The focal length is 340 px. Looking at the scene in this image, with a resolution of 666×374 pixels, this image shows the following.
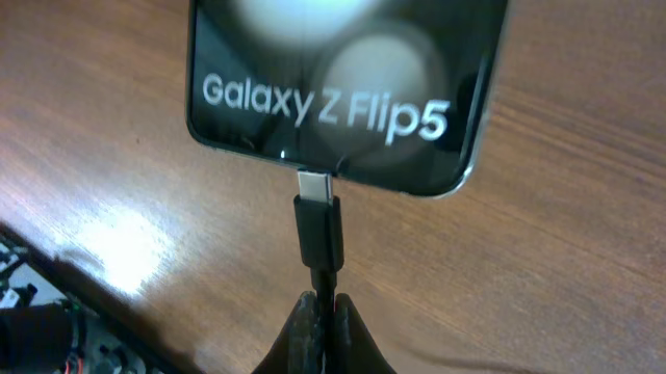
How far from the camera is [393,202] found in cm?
30.1

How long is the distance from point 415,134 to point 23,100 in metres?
0.58

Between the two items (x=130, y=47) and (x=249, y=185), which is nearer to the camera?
(x=249, y=185)

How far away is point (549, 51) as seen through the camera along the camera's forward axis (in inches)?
11.93

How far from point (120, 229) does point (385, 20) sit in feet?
1.27

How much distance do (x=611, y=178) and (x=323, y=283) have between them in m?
0.29

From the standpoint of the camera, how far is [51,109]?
42.9cm

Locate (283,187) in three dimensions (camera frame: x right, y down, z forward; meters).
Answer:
(-0.045, 0.001, 0.329)

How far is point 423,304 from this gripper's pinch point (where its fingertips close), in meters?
0.20

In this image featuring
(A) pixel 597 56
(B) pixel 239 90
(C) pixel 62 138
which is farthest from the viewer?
(C) pixel 62 138

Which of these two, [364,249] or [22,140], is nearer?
[364,249]

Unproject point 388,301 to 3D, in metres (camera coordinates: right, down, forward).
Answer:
(0.049, 0.097, 0.281)

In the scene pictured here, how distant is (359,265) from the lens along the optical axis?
29.4cm

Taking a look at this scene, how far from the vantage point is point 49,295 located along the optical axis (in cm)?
32.5

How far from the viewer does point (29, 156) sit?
0.42 m

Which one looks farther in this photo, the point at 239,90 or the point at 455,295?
the point at 455,295

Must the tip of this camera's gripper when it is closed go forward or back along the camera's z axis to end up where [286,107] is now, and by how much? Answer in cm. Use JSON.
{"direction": "back", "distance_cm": 1.8}

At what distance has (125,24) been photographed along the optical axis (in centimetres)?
43.8

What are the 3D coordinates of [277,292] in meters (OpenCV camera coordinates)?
(-0.048, 0.096, 0.305)

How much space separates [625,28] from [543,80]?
82mm

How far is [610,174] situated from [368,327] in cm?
23.1

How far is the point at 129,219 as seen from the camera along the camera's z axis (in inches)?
14.21

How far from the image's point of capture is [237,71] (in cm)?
8.0

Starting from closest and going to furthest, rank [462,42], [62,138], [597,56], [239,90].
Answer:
1. [462,42]
2. [239,90]
3. [597,56]
4. [62,138]

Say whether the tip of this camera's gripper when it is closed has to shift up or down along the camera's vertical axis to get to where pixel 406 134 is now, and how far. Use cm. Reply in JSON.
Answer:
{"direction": "up", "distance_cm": 4.5}

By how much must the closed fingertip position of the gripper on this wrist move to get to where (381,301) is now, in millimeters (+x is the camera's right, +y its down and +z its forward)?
(43, 62, 188)

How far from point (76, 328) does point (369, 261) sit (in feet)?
0.88
